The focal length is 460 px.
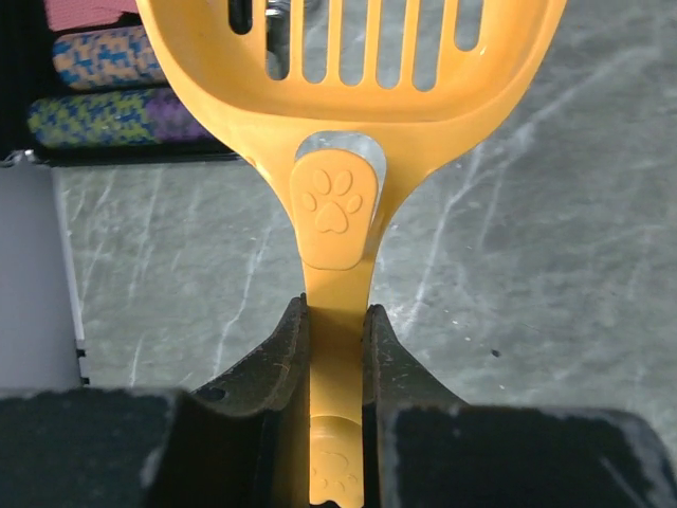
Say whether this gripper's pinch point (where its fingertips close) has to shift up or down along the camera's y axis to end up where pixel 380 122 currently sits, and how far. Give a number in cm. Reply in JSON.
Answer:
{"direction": "up", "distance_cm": 5.1}

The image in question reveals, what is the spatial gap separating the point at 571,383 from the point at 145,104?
14.23 inches

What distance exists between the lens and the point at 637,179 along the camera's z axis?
28.3 cm

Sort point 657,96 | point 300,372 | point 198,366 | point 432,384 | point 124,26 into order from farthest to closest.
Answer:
point 198,366 → point 124,26 → point 657,96 → point 300,372 → point 432,384

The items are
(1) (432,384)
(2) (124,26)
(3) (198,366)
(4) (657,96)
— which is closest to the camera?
(1) (432,384)

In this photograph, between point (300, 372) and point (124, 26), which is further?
point (124, 26)

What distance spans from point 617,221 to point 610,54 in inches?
4.18

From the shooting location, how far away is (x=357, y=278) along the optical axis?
0.124 meters

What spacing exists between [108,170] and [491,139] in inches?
12.49

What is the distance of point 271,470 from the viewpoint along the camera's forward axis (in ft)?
0.255

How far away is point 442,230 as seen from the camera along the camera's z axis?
32.6 centimetres

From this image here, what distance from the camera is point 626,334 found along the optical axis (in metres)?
0.300

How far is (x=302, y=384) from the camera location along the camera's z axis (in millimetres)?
109

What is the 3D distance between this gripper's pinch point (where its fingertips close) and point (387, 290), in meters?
0.199

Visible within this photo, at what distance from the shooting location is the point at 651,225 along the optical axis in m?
0.285

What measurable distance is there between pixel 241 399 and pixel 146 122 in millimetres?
303

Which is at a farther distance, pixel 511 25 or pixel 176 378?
pixel 176 378

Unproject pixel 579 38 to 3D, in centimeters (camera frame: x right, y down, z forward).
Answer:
(15.3, -13.7, 28.1)

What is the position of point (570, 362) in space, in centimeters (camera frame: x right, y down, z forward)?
(16.5, 7.7, 31.4)

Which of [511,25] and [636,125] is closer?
[511,25]

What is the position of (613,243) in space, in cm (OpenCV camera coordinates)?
(18.4, -0.7, 29.3)

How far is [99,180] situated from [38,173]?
77mm

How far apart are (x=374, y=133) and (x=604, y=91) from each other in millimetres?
245

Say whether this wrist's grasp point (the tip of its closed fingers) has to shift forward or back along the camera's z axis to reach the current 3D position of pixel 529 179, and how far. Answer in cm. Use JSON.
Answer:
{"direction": "forward", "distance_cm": 15.4}

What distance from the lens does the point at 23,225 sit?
42.9 centimetres

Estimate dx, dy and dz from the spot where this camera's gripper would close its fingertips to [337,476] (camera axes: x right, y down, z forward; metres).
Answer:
(-0.003, 0.057, 0.005)

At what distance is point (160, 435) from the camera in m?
0.042
